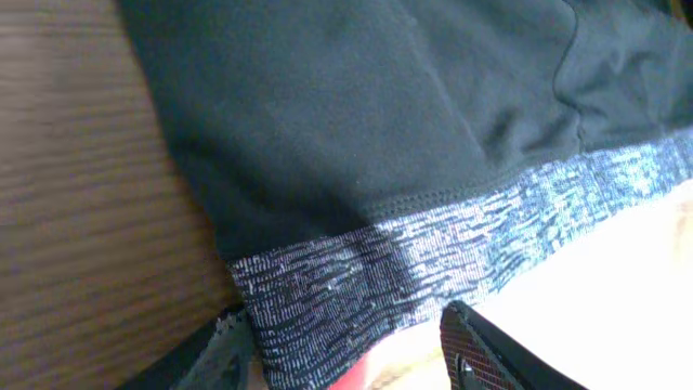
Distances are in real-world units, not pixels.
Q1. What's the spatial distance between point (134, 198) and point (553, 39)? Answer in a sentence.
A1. I get 22.9 cm.

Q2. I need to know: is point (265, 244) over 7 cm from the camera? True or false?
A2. True.

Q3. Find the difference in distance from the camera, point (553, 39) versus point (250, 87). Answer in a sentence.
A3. It's 9.6 cm farther away.

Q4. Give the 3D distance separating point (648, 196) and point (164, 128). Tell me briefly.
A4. Close to 26.9 cm.

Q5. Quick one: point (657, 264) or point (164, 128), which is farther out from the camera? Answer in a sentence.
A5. I think point (657, 264).

